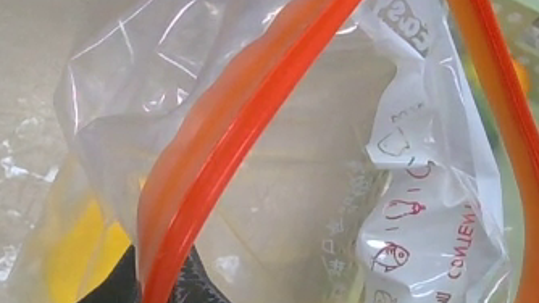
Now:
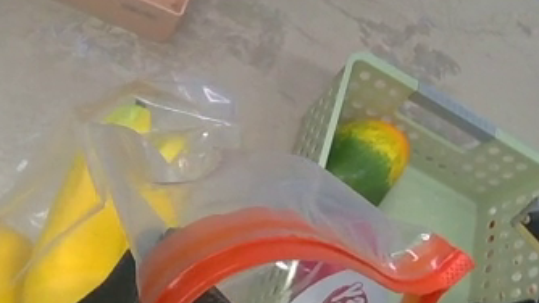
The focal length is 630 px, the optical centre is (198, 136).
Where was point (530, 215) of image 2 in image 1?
moved
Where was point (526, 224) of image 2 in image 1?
moved
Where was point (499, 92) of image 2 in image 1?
out of view
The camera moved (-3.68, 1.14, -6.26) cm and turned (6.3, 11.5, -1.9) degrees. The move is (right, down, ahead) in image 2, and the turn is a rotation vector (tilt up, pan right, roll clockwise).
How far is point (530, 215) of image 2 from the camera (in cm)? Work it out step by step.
Match in image 1: it moved, so can't triangulate
Estimated depth: about 34.6 cm
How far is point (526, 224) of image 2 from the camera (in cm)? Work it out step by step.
Match in image 1: it moved, so can't triangulate
Estimated depth: about 34.9 cm
